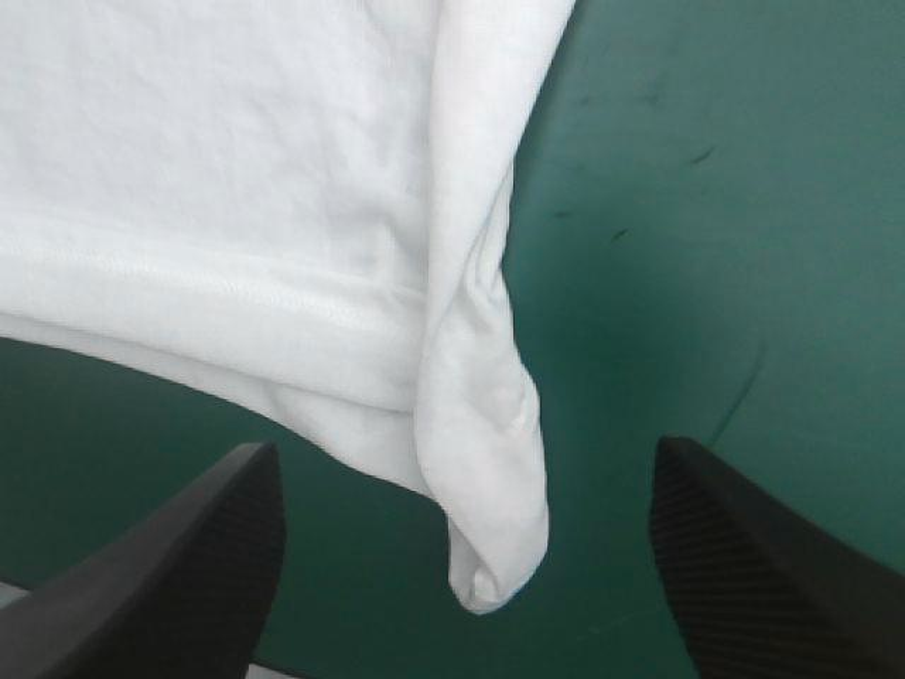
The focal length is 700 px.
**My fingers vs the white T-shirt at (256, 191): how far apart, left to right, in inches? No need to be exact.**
Left by 3 inches

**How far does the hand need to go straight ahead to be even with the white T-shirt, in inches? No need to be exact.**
5 inches

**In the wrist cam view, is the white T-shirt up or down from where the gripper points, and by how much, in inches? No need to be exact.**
Up by 1 inch

